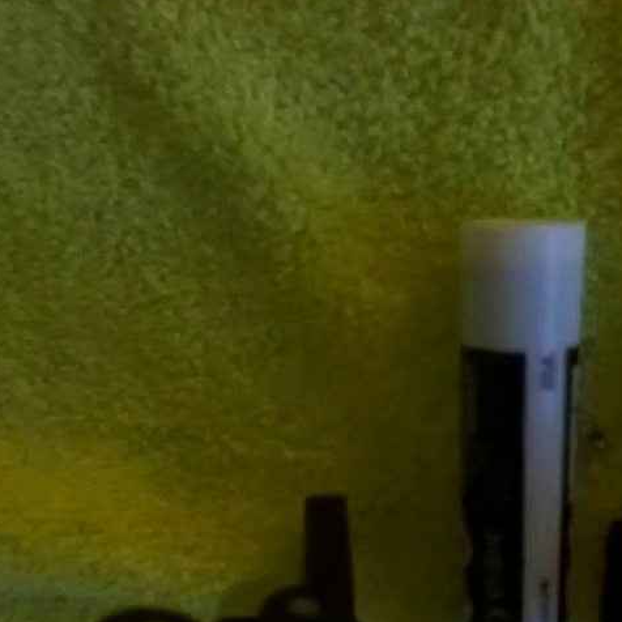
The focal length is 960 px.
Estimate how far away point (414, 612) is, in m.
0.171
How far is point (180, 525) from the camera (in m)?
0.180
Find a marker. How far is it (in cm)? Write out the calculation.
Position in the image: (522, 494)
Edges: (460, 492), (569, 494)
Size in the image = √((569 - 460)² + (494 - 492)²) = 109 px
Actual size ≈ 1.6 cm
Distance = focal length · actual size / size in the image = 960 · 1.6 / 109 = 14.1 cm
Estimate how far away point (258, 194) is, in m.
0.158
